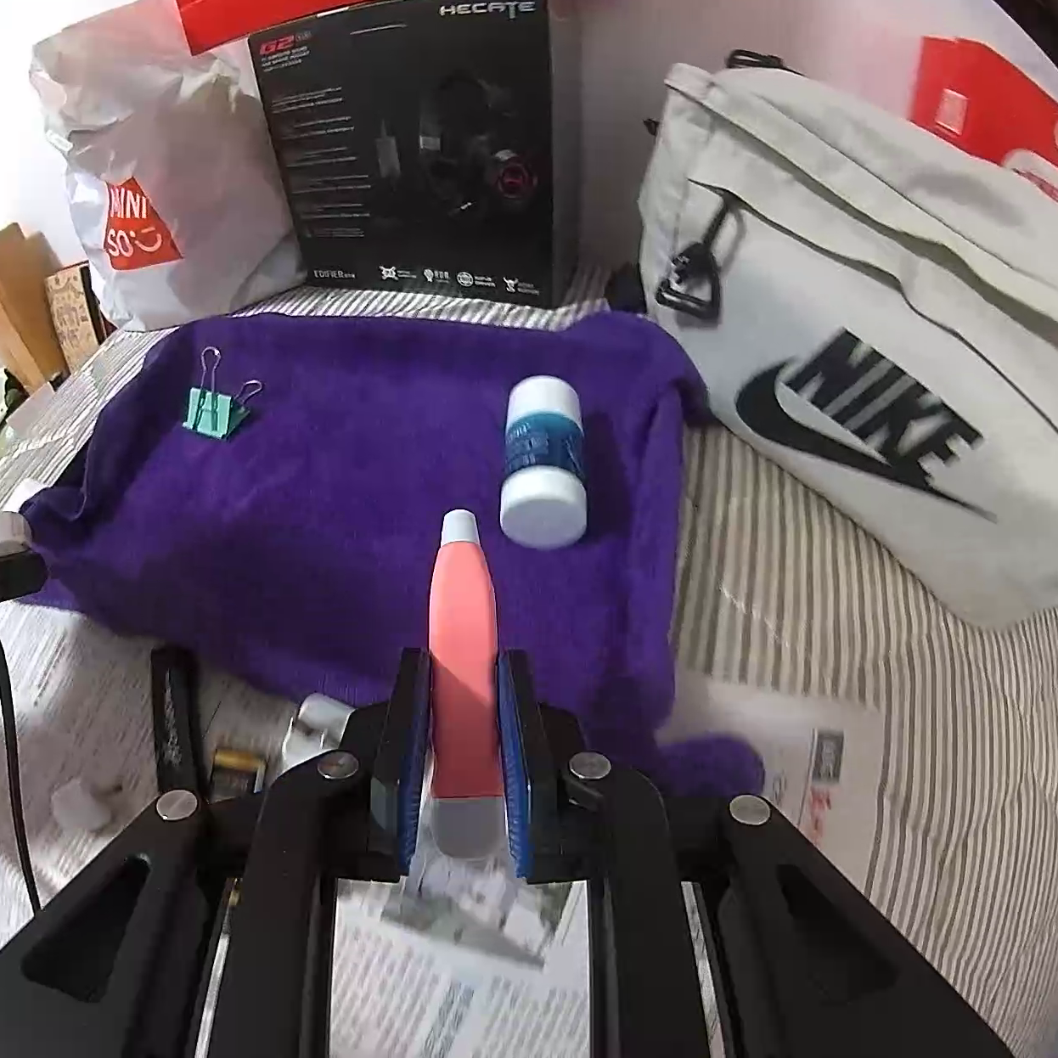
Prompt: quick one: does the bottle move right or left to get to the towel seen at (327, 481)?
Response: Left

Prompt: which way does the towel seen at (327, 481) move in the image to get to the black tube, up or down?
Response: Down

Prompt: Seen from the wrist camera, is moving the black tube toward the bottle a move to the right or to the left?
Response: Right

Prompt: left or right: which way does the clip go to reach the bottle?
Response: Right

Prompt: depth check: moving the clip to the black tube, does it go closer to the camera or farther from it?
Response: Closer

Prompt: For the clip to reach the black tube, which vertical direction in the image does it need to move?
Response: Down

